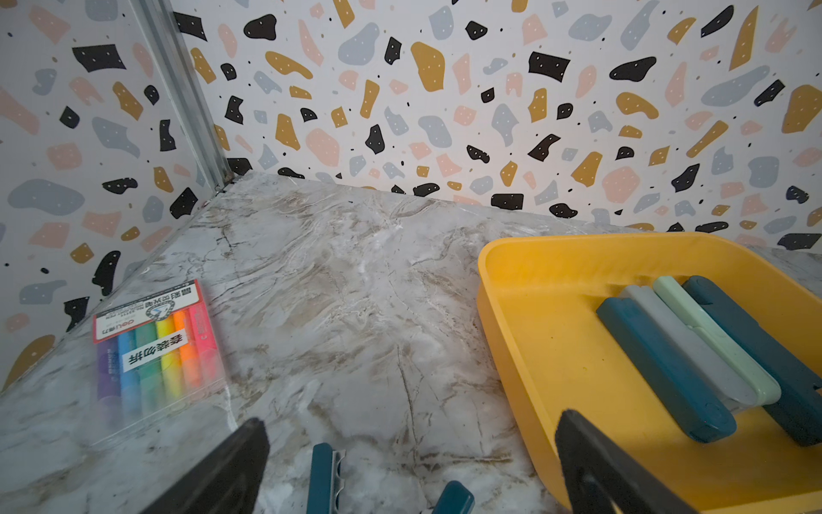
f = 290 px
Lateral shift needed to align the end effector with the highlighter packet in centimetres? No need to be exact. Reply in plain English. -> The lateral move that lines the hand up with the highlighter packet is 22 centimetres left.
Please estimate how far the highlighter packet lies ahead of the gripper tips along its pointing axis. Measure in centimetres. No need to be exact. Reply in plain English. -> To be level with the highlighter packet, the gripper must still advance 13 centimetres.
